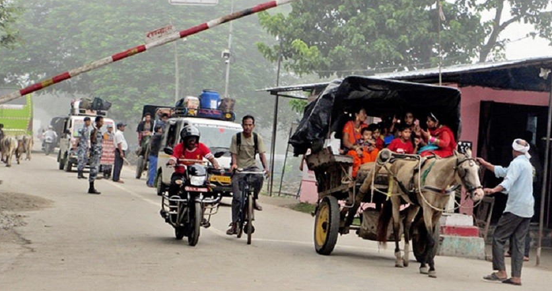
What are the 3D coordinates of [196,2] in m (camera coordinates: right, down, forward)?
(-2.08, -3.74, 24.61)

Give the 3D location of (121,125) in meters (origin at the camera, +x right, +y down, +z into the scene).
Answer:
(-4.86, -0.64, 29.50)

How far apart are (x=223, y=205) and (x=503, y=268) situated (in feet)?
39.1

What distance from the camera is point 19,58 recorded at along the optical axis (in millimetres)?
65179

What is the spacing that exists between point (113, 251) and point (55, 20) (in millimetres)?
57501

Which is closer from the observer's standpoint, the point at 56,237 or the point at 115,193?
the point at 56,237

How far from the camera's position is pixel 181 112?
81.8 ft

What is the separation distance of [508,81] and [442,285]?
26.0 ft

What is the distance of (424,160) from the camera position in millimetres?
12417

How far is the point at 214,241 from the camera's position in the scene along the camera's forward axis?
14.7m

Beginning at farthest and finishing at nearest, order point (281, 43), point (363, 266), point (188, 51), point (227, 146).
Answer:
point (188, 51)
point (281, 43)
point (227, 146)
point (363, 266)

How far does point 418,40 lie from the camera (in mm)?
35577

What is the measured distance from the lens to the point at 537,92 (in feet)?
64.1

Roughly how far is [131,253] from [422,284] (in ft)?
13.0

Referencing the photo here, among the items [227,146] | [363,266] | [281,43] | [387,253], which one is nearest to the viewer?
[363,266]

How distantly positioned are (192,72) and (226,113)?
123ft

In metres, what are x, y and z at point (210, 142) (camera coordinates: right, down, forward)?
(-1.60, -0.07, 23.18)

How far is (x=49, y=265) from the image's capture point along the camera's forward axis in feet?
36.1

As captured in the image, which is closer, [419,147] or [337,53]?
[419,147]

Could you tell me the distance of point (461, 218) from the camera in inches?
628

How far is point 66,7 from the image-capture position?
6810 centimetres

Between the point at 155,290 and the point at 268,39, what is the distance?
196 feet

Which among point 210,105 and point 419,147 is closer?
point 419,147
